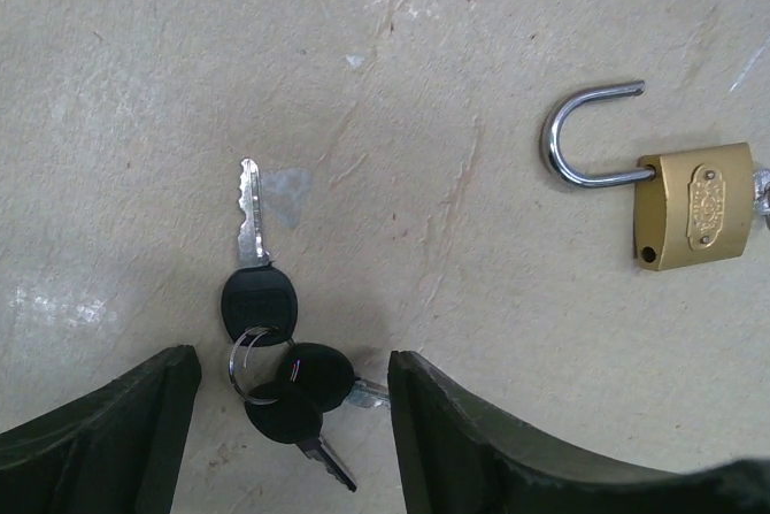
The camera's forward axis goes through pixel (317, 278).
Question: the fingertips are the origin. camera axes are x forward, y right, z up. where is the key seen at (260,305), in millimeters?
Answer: (-3, -9, 16)

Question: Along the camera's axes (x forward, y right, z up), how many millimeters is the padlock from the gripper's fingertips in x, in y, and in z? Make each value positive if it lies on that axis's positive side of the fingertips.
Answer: (2, 127, 50)

